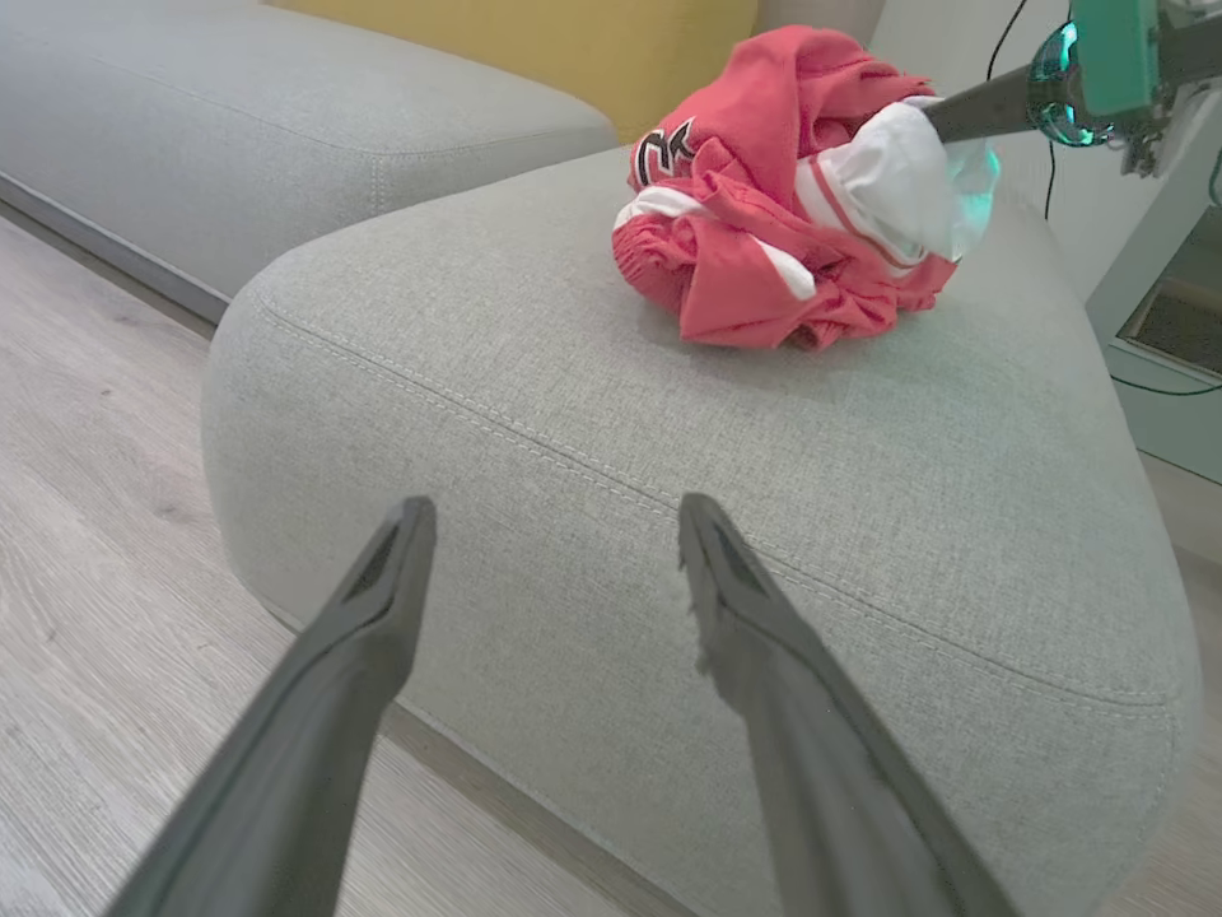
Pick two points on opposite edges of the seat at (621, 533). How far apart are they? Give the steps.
Actual size ≈ 55.5 cm
Endpoints: (222, 533), (1166, 533)
Size in pixels = 1166 - 222 = 944 px
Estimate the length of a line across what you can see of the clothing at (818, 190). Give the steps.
Actual size ≈ 16.7 cm
Endpoints: (679, 328), (926, 85)
Size in pixels = √((926 - 679)² + (328 - 85)²) = 346 px
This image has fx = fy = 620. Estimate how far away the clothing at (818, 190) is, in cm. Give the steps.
Distance from the camera = focal length × actual size / size in pixels = 620 × 16.7 / 346 = 29.9 cm
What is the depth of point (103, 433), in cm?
71.0
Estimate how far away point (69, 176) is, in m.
0.87
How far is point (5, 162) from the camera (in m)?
0.96
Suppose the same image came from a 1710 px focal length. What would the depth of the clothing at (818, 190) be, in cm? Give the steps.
Distance from the camera = focal length × actual size / size in pixels = 1710 × 16.7 / 346 = 82.5 cm
